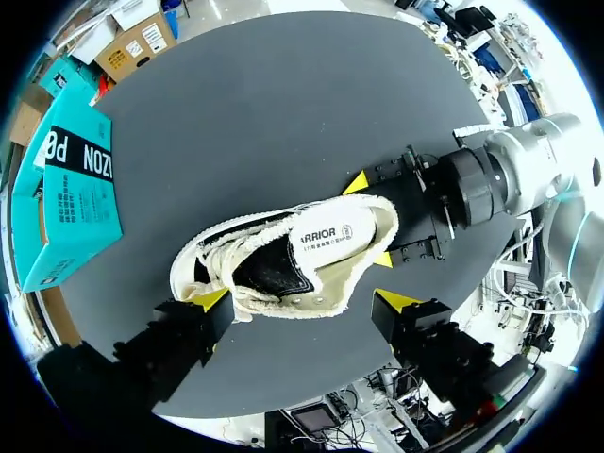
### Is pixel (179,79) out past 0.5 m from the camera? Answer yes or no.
no

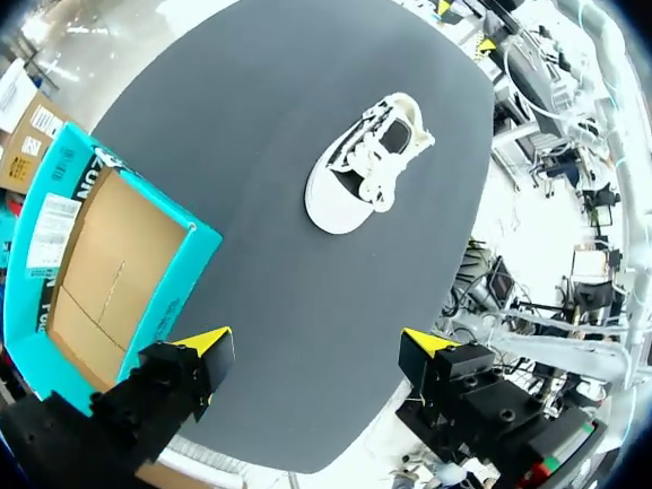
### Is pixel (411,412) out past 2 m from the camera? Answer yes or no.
no

